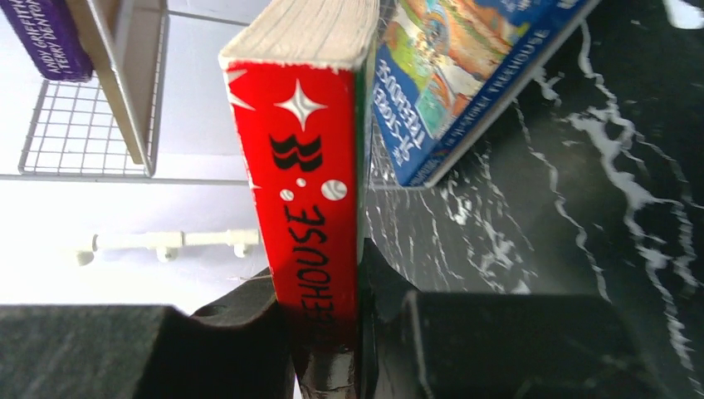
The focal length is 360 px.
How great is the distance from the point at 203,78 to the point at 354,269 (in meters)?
0.704

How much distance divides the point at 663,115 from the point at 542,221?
8.4 cm

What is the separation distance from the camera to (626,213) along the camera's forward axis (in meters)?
0.178

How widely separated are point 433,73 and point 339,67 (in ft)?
0.787

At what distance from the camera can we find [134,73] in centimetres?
24.4

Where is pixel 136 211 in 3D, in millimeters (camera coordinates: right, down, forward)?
(-482, 18, 796)

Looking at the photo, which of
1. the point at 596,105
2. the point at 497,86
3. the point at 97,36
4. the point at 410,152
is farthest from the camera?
the point at 410,152

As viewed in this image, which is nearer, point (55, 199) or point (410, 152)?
point (410, 152)

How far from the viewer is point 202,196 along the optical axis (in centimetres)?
85.3

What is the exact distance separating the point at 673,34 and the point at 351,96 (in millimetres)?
187

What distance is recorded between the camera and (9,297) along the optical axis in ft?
2.134

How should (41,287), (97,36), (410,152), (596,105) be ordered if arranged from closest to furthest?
1. (97,36)
2. (596,105)
3. (410,152)
4. (41,287)

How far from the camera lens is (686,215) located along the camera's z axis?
0.507ft

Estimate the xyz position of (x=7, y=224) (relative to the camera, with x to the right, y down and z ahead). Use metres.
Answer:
(-0.671, 0.040, 0.692)

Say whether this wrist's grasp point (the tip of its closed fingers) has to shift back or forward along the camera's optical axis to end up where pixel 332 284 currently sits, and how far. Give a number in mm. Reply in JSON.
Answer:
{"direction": "back", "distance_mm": 68}

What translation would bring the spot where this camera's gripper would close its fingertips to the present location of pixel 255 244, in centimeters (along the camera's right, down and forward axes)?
(-21.7, 7.8, 68.2)

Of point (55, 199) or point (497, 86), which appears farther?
point (55, 199)

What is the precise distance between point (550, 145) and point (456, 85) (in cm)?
7.3

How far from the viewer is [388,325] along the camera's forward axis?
5.8 cm

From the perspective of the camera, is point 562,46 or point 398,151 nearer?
point 562,46

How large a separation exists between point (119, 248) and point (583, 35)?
0.769 meters

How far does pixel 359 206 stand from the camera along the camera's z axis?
0.072m

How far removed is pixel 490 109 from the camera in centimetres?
24.6

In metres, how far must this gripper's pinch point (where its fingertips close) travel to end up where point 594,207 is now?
0.146

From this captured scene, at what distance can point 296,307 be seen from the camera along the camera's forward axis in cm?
8.7

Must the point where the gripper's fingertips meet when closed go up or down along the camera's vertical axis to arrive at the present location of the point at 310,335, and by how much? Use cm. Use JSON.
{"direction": "down", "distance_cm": 1.8}

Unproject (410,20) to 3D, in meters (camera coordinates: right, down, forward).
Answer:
(0.047, -0.150, 0.293)
